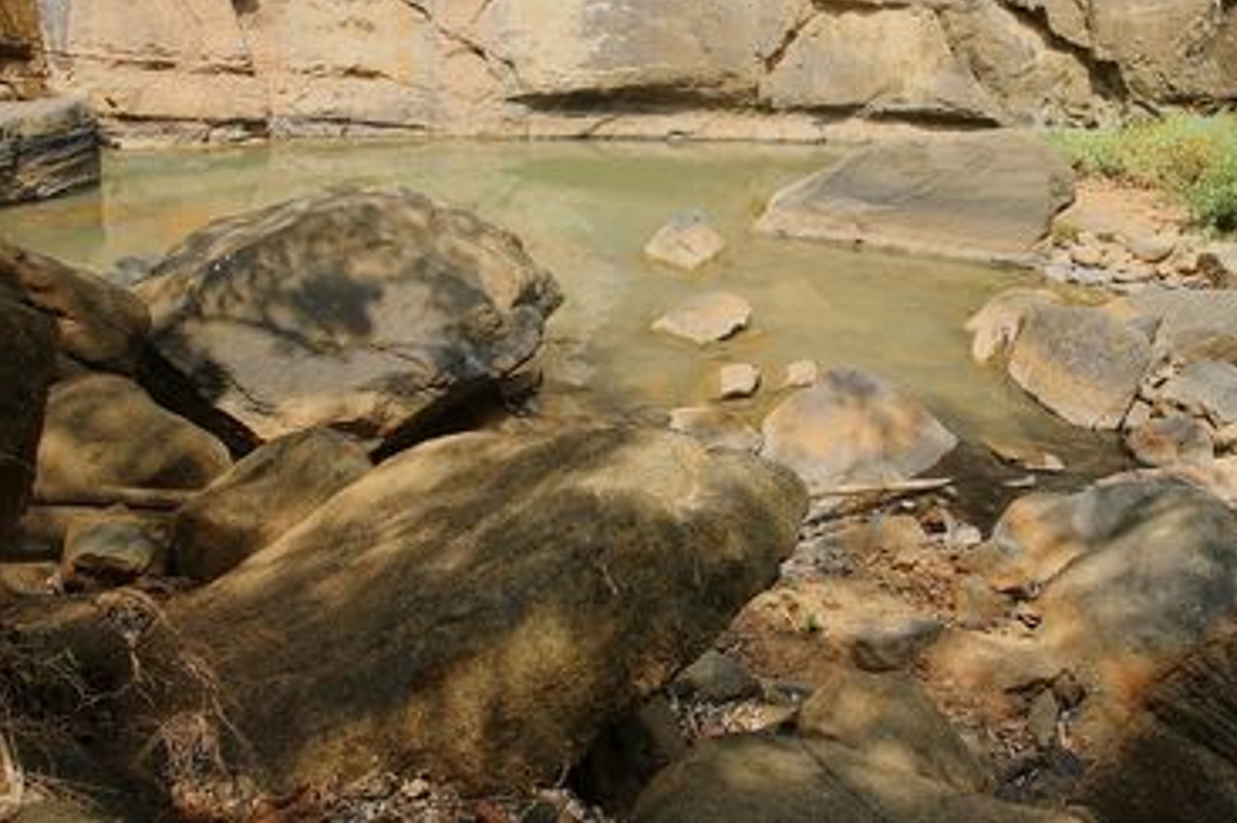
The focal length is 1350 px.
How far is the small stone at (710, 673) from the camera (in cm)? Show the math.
Endpoints: (671, 684), (758, 684)
Physical size ~ 25.2 cm
Size in pixels = 758 - 671 = 87 px
Depth = focal length * physical size / size in pixels = 1350 * 25.2 / 87 = 391.0 cm
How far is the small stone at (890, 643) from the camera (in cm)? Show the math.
Endpoints: (848, 649), (945, 628)
Physical size ~ 33.4 cm
Size in pixels = sqrt((945 - 848)**2 + (649 - 628)**2) = 99 px
Depth = focal length * physical size / size in pixels = 1350 * 33.4 / 99 = 455.5 cm
